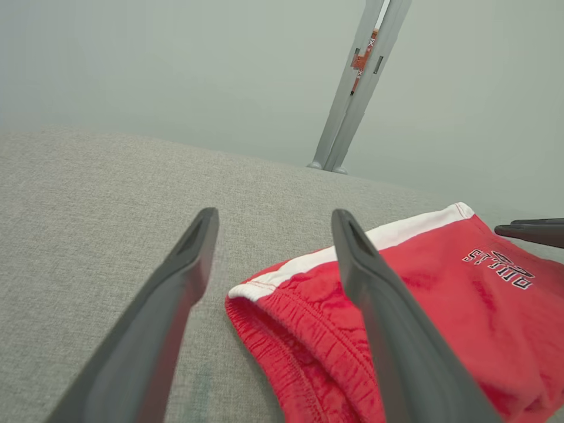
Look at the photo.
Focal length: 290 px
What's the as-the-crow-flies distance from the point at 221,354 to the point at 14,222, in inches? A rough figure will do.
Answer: 7 inches
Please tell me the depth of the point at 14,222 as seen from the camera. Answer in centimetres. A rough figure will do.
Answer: 20 centimetres
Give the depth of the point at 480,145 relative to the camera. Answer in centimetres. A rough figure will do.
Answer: 70 centimetres
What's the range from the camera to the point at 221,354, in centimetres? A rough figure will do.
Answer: 17 centimetres
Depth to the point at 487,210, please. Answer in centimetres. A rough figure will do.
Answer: 43 centimetres
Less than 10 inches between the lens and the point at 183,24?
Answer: no
